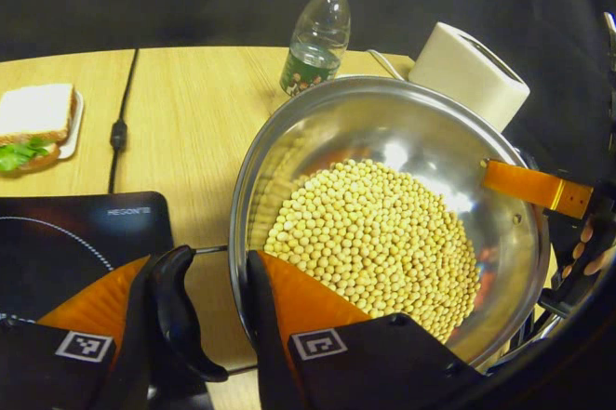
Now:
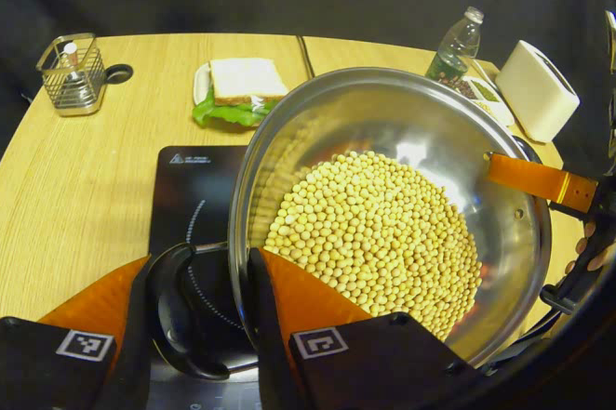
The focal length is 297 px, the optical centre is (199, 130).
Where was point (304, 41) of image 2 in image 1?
[141, 54]
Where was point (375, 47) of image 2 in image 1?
[241, 53]
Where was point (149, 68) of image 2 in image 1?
out of view
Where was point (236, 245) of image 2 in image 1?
on the gripper
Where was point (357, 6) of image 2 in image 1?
[218, 5]
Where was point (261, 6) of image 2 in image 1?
[99, 19]
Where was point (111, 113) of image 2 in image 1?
out of view
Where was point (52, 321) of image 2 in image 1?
on the gripper
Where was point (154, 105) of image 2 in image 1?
out of view
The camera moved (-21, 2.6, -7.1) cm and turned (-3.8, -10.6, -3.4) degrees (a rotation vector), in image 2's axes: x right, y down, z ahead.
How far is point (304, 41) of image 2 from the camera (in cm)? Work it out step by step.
Same point in image 1: (141, 54)
Lens distortion: too large to triangulate
Depth ≈ 55.7 cm
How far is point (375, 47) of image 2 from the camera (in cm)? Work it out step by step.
Same point in image 1: (241, 53)
Lens distortion: too large to triangulate
Depth ≈ 55.2 cm
